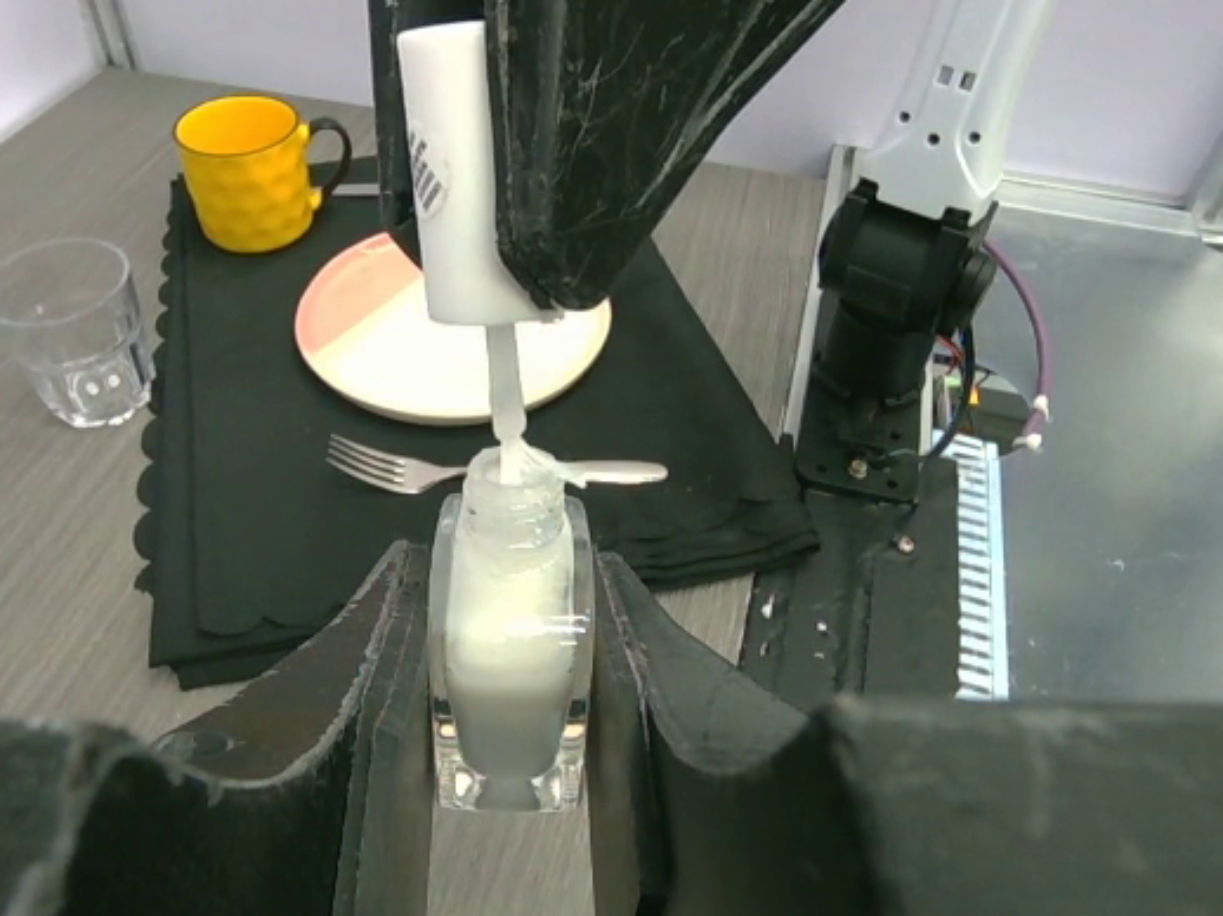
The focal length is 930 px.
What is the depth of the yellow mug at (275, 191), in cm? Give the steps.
Actual span ≈ 11.1 cm
Endpoints: (252, 95), (289, 244)
Apparent span = √((289 − 252)² + (244 − 95)²) = 154 px
Distance = focal length × actual span / apparent span = 930 × 11.1 / 154 = 67.0 cm
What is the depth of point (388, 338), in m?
0.61
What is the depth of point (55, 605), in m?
0.48
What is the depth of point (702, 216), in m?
0.74
